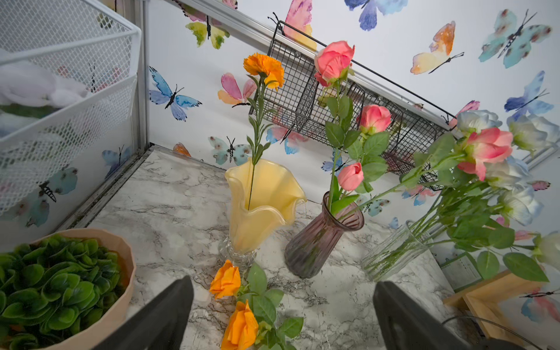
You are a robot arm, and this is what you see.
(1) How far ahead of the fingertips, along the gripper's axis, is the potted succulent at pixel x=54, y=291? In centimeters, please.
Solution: Estimated 8.4 centimeters.
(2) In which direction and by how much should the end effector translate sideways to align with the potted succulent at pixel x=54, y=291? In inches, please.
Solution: Approximately 10.4 inches to the left.
